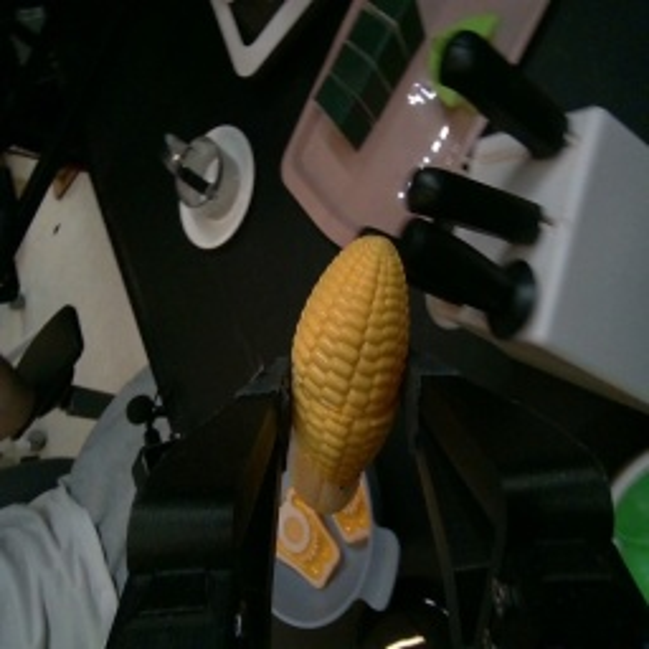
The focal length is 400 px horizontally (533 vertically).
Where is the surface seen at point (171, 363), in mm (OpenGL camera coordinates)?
(-178, -33, -461)

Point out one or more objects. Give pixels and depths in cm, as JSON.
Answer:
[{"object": "small white plate", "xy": [242, 173], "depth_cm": 42.7}, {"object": "blue bowl", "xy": [325, 589], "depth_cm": 32.0}]

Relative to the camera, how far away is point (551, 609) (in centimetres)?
6.5

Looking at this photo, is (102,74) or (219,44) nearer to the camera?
(219,44)

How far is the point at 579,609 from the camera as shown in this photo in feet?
0.213

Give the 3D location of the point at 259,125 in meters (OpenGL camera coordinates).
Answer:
(-0.069, 0.162, -0.429)

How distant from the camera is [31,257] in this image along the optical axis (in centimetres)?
231.7

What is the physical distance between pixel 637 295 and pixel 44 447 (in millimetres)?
2323

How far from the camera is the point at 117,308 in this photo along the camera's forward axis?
182.1cm

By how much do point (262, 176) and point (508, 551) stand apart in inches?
15.30

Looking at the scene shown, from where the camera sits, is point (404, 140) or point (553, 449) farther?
point (404, 140)

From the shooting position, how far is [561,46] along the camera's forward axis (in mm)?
281

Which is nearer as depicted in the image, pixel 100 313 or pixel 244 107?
pixel 244 107

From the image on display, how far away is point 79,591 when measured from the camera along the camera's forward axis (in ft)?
1.989

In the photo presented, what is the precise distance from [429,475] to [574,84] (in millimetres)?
265

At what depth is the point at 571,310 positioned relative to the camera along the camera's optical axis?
0.562 ft

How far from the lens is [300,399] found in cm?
12.4

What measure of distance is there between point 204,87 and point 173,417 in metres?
0.301
